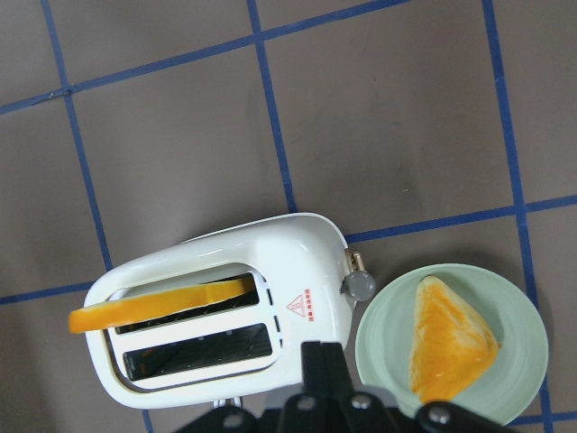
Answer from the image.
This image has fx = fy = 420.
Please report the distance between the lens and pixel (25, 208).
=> About 529 mm from the camera.
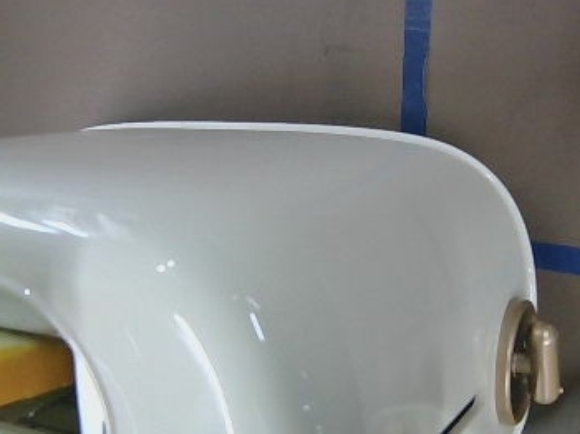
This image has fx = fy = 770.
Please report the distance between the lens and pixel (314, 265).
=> About 159 mm from the camera.
